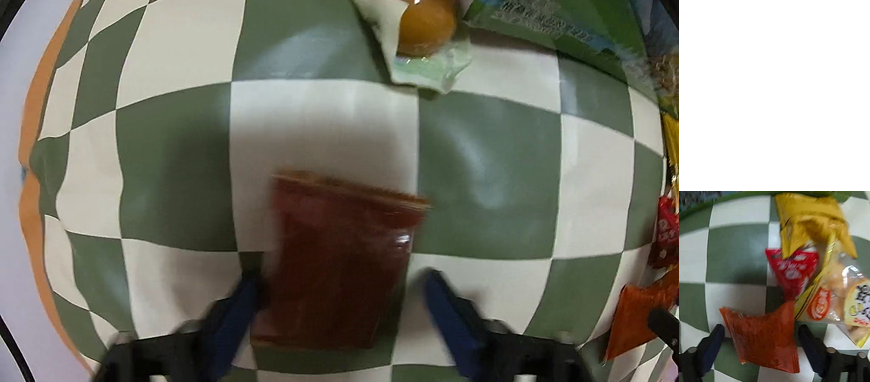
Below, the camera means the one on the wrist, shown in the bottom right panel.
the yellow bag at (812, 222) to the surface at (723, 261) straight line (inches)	4.2
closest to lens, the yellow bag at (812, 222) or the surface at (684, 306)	yellow bag at (812, 222)
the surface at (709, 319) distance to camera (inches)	5.5
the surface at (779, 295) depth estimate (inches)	5.1
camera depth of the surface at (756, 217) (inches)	4.9
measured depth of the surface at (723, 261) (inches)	5.2
